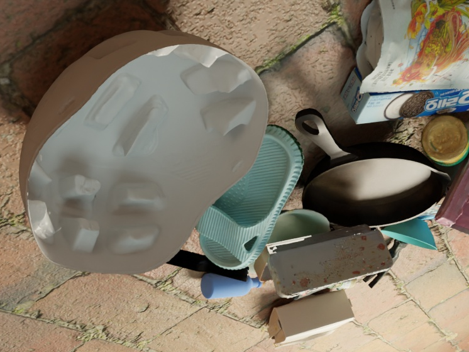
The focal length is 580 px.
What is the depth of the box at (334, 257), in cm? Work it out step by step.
Edges: (258, 277), (388, 248)
Physical size: about 22.5 cm
Size in the image = sqrt((388 - 258)^2 + (277 - 248)^2) = 133 px
Distance from the camera = focal length * physical size / size in the image = 580 * 22.5 / 133 = 98.1 cm
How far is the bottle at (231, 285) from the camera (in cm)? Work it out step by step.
Edges: (201, 280), (261, 285)
Physical size: about 11.7 cm
Size in the image = sqrt((261 - 201)^2 + (285 - 280)^2) = 60 px
Distance from the camera = focal length * physical size / size in the image = 580 * 11.7 / 60 = 113.1 cm
